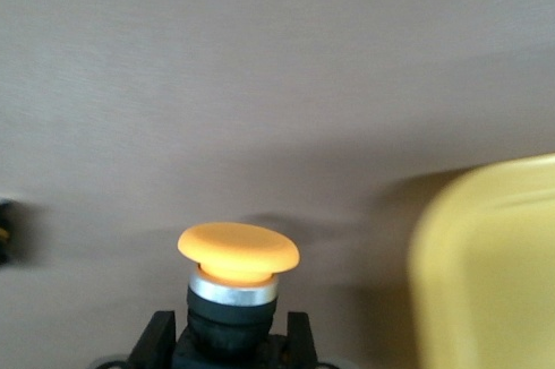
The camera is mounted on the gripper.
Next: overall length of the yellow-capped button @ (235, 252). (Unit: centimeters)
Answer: Roughly 3.4 cm at its longest.
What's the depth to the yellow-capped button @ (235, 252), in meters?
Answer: 0.125 m or so.
